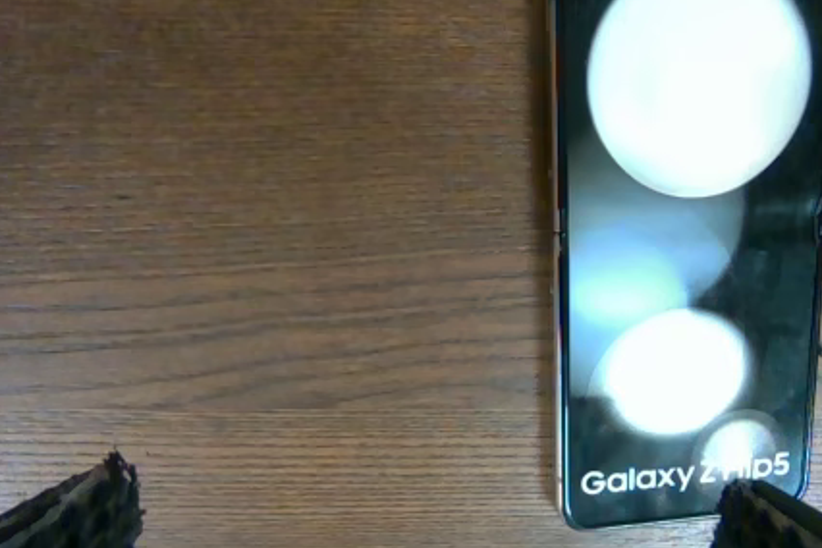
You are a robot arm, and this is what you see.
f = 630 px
The planar move that aligns the end effector with the phone at <695, 24> is 0.061 metres right and 0.063 metres up.
The approach depth from the fingertips to the phone at <695, 24> is about 0.090 metres.
